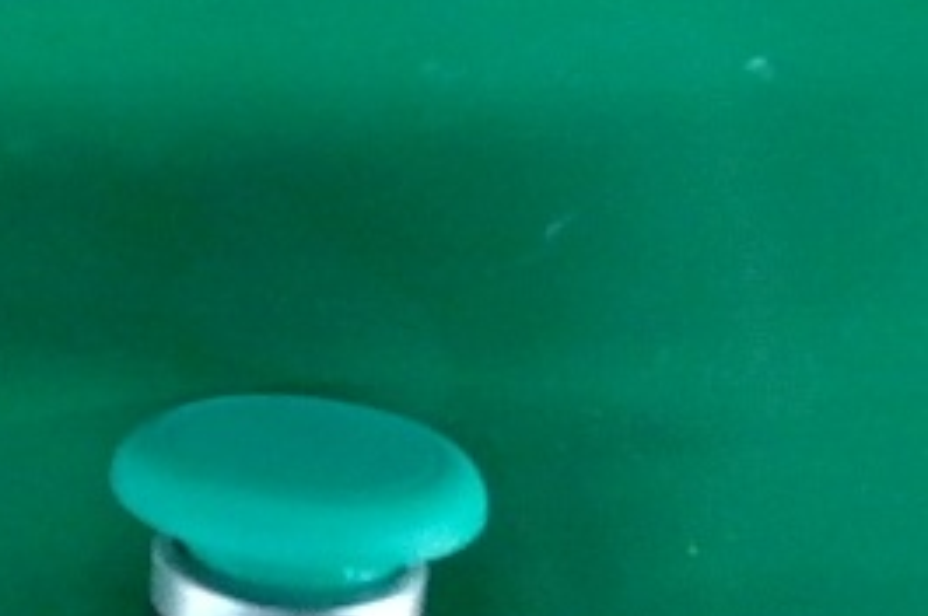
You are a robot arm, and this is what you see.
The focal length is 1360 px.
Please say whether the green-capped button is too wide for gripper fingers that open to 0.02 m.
yes
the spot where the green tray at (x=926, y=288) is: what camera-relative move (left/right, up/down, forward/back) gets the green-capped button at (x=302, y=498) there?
right: 0.071 m, up: 0.020 m, forward: 0.021 m
